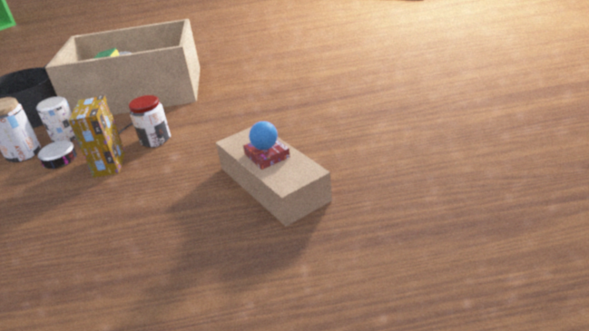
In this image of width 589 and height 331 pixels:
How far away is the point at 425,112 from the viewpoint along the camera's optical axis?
3.735ft

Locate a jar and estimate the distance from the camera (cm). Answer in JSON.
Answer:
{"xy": [11, 130], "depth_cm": 108.0}

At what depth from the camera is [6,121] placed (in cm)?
106.5

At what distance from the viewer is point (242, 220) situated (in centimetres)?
87.1

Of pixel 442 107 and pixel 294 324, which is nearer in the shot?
pixel 294 324

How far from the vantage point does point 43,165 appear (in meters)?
1.089

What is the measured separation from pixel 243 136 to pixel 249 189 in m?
0.131

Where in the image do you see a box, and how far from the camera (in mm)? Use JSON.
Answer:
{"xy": [97, 136], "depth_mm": 983}

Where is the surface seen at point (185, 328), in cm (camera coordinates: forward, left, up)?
(68.2, 16.6, -24.9)

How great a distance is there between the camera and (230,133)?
114.7 centimetres

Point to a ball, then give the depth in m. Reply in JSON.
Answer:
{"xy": [262, 135], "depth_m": 0.858}

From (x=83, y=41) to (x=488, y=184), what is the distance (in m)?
1.254

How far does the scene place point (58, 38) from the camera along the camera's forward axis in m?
1.993

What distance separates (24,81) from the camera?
138.4 centimetres

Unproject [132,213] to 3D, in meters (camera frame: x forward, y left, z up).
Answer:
(0.920, 0.335, -0.100)

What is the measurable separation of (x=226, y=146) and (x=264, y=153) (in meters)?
0.119

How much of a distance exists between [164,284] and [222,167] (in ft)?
1.076

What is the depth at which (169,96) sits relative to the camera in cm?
129.6
